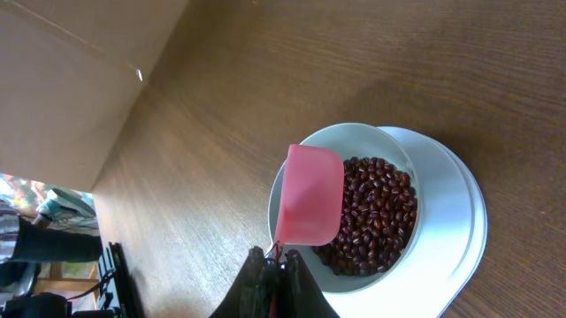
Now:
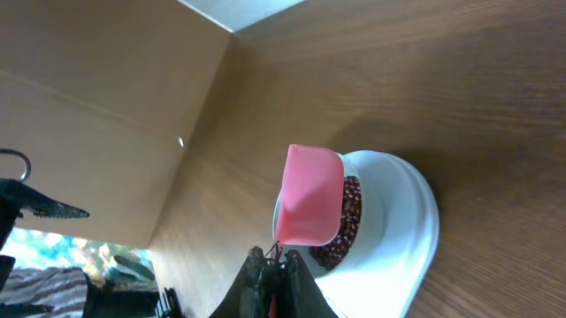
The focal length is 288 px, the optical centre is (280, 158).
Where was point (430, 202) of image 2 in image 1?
[483, 209]
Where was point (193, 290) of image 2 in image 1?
[144, 249]
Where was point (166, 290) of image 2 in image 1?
[111, 245]
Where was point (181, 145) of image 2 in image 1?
[140, 78]
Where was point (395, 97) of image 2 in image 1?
[438, 63]
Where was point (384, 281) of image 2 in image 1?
[409, 297]
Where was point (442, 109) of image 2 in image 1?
[505, 89]
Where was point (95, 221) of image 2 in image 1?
[23, 154]
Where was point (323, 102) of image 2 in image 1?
[333, 54]
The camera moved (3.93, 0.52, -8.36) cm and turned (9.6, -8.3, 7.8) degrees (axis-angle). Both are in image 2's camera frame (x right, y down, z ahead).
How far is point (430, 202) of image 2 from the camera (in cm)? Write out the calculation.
In image 1: (483, 209)
Lens distortion: small
With the camera's turn undone = (483, 209) rotated by (-9.6, 8.3, -7.8) degrees = (573, 234)
Shift in x = 573 - 430 = 143 px
Pixels from centre = 573 - 280 = 293 px
Depth = (focal length × move right - pixels from centre × move ahead) / shift = (288 × 3.93 - 293 × (-8.36)) / 143 = (1131.84 - (-2449.48)) / 143 = 3581.32 / 143 = 25.0 cm
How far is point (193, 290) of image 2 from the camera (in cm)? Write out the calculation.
In image 1: (144, 249)
Lens distortion: small
With the camera's turn undone = (144, 249) rotated by (-9.6, 8.3, -7.8) degrees = (201, 314)
Shift in y = 314 - 290 = 24 px
Pixels from centre = 314 - 158 = 156 px
Depth = (focal length × move down - pixels from centre × move ahead) / shift = (288 × 0.52 - 156 × (-8.36)) / 24 = (149.76 - (-1304.16)) / 24 = 1453.92 / 24 = 60.6 cm
